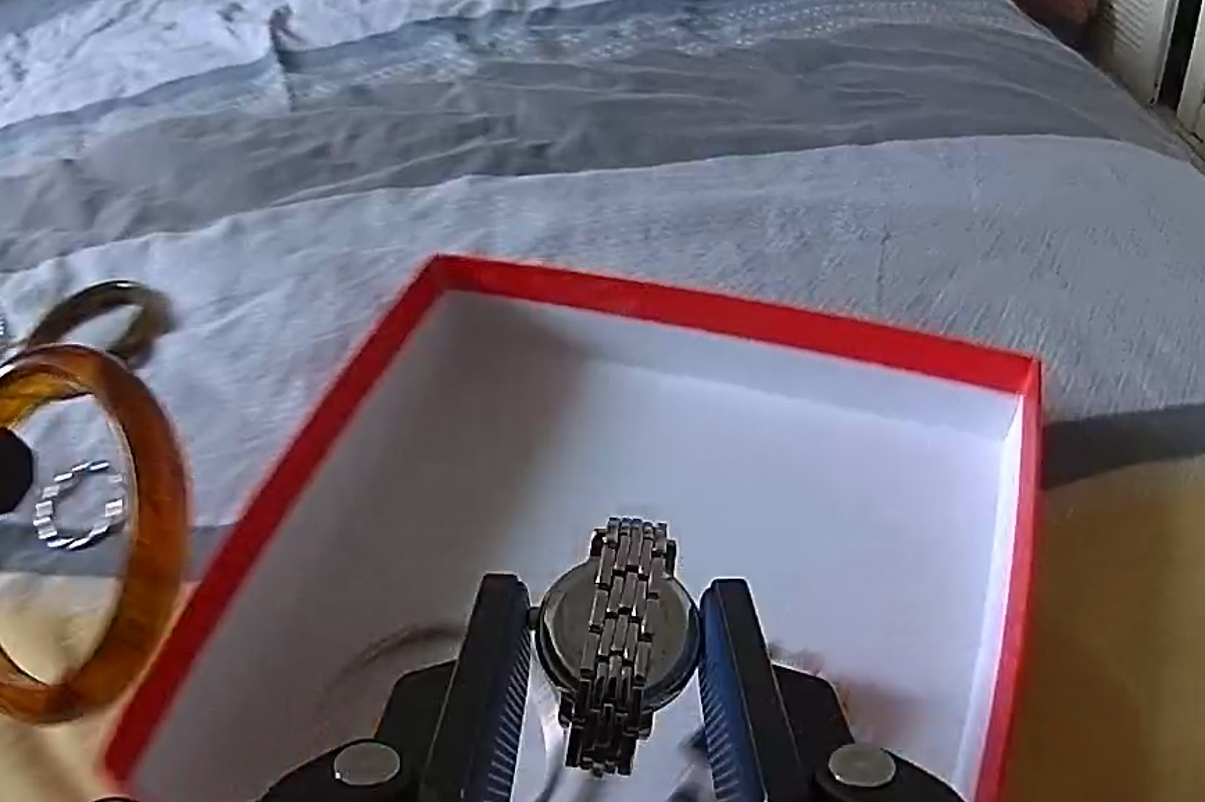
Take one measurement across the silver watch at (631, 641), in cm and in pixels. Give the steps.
Real size ~ 2.2 cm
Edges: (543, 666), (697, 624)
Apparent size = sqrt((697 - 543)**2 + (666 - 624)**2) = 160 px
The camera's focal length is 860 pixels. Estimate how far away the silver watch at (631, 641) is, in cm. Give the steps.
Distance = focal length * real size / apparent size = 860 * 2.2 / 160 = 11.8 cm
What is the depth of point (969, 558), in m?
0.231
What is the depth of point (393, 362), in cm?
28.1
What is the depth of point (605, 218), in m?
0.356
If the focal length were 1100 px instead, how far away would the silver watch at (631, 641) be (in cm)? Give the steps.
Distance = focal length * real size / apparent size = 1100 * 2.2 / 160 = 15.1 cm
